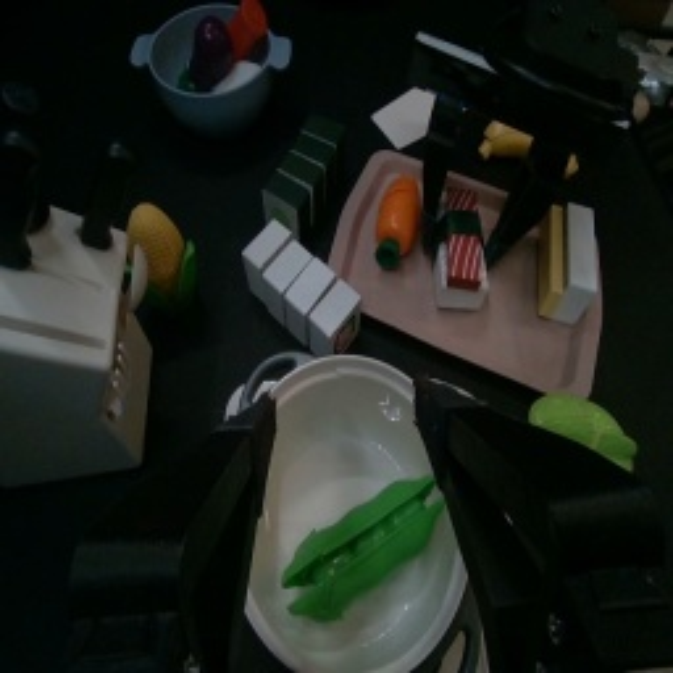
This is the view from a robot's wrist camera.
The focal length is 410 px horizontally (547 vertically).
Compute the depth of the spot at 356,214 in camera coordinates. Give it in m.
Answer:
0.375m or so.
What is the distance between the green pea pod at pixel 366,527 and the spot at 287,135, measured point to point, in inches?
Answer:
Roughly 12.7in in a straight line.
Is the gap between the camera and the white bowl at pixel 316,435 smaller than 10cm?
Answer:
no
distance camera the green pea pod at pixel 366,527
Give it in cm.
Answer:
That's 23.6cm.
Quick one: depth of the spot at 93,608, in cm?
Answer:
Close to 5.8cm.
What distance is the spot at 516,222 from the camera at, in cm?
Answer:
I'd estimate 30.8cm.
